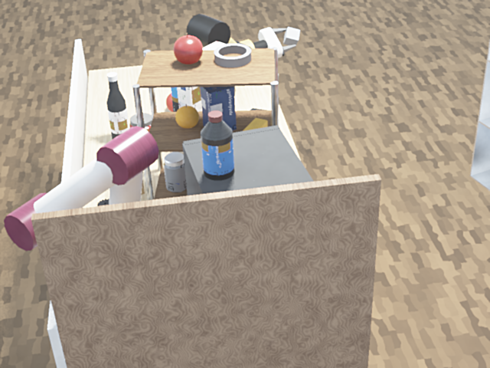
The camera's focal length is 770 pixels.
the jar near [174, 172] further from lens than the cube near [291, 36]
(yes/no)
No.
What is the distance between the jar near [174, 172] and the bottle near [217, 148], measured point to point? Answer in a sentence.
The distance separating the jar near [174, 172] and the bottle near [217, 148] is roughly 0.51 meters.
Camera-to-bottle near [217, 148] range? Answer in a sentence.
Seen from the camera, the bottle near [217, 148] lies at a depth of 1.66 meters.
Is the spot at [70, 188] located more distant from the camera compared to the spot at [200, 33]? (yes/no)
No.
